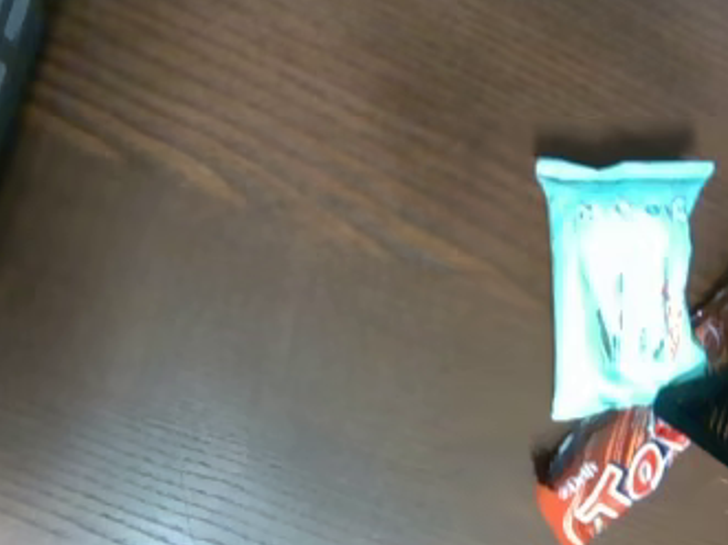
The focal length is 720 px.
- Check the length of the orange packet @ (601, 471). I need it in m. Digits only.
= 0.077
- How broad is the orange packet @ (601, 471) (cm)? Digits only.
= 4.8
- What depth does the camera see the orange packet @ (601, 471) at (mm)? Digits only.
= 368
